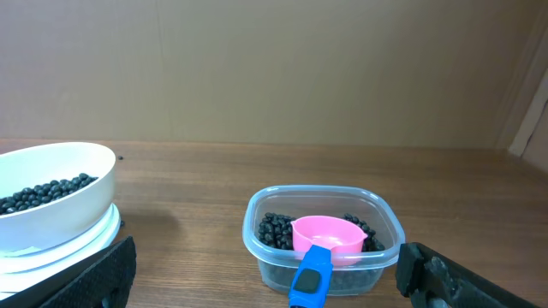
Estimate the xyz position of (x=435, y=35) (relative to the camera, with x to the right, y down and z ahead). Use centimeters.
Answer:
(32.0, -23.0, 53.6)

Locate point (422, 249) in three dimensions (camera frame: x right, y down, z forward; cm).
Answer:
(4.8, 3.0, 8.7)

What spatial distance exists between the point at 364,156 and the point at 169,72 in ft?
1.464

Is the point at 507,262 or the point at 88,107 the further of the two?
the point at 88,107

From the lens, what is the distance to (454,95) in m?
0.585

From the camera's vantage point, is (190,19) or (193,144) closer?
(190,19)

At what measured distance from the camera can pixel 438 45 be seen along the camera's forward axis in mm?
543

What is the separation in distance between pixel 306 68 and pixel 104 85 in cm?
43.3

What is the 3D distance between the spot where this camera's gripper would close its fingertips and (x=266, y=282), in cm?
21.9

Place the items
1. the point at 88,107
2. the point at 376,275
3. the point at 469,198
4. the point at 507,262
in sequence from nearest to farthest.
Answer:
the point at 376,275 < the point at 507,262 < the point at 469,198 < the point at 88,107

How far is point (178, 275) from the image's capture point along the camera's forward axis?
311 millimetres

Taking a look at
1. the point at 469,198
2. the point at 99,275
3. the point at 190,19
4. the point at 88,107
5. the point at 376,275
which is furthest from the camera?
the point at 88,107

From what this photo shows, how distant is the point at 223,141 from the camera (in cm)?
64.6

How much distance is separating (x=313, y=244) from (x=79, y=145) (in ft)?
1.089

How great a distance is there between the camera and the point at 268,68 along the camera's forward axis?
57.1 cm

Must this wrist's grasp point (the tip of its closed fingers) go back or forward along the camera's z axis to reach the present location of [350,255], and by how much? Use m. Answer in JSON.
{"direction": "forward", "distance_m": 0.150}

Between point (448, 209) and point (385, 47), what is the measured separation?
1.061 ft

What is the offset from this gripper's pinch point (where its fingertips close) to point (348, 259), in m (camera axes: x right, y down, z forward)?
(0.068, 0.058, 0.148)

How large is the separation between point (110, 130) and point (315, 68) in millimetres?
484

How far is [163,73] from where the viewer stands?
0.579 m

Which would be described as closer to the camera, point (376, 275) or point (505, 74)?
point (376, 275)

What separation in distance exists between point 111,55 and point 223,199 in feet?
1.292

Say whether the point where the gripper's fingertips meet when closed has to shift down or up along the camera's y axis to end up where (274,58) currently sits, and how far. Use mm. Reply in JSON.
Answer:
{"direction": "up", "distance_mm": 227}

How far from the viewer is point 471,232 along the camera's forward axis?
382 millimetres

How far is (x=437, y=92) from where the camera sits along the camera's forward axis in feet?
1.914

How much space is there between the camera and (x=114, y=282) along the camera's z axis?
0.082 m

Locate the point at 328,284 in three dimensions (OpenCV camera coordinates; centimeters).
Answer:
(4.1, 9.3, 19.7)
